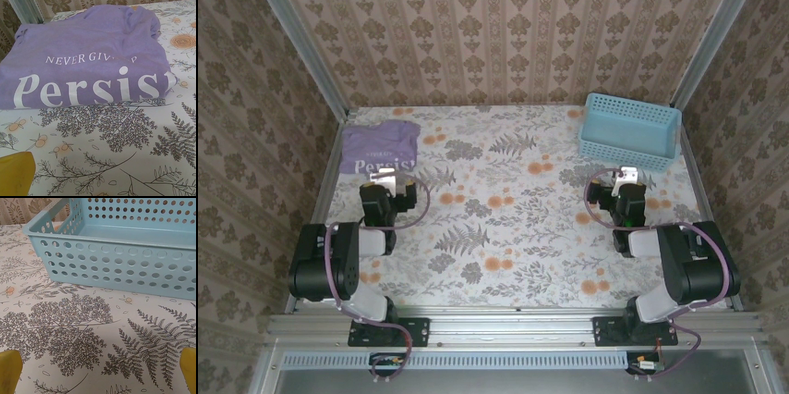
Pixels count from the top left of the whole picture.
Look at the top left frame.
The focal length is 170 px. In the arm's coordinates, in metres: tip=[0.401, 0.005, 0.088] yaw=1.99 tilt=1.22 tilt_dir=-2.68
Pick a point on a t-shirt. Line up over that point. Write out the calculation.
T-shirt: pixel (88, 72)
Going straight down, the gripper lands at: (130, 193)
Gap right in the image ≈ -0.038 m
Gap up in the image ≈ 0.116 m
Image right, in the arm's axes = (cos(yaw), sin(yaw)) = (cos(1.99), sin(1.99)) = (-0.407, 0.913)
Image up, in the arm's axes = (-sin(yaw), cos(yaw)) = (-0.913, -0.407)
Move = gap right × image right + gap up × image up = -0.038 × (-0.407, 0.913) + 0.116 × (-0.913, -0.407) = (-0.090, -0.082) m
Target = tip + move = (0.401, 0.005) + (-0.090, -0.082) = (0.311, -0.077) m
Distance to move = √((-0.090)² + (-0.082)²) = 0.122 m
Lined up before moving (within 0.02 m)? 0.122 ≥ 0.02, so no
